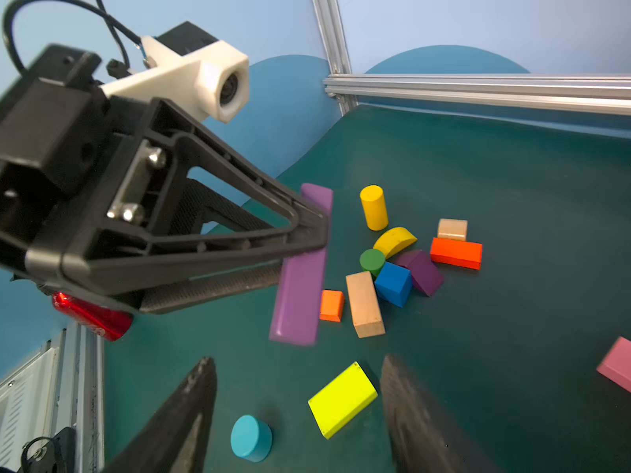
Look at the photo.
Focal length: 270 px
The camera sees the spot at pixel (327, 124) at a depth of 693 millimetres.
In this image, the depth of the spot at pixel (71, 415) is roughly 354 millimetres.
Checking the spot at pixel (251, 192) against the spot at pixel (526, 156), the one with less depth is the spot at pixel (251, 192).
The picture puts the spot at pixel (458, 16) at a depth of 442 millimetres.
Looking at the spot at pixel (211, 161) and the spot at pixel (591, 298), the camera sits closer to the spot at pixel (211, 161).
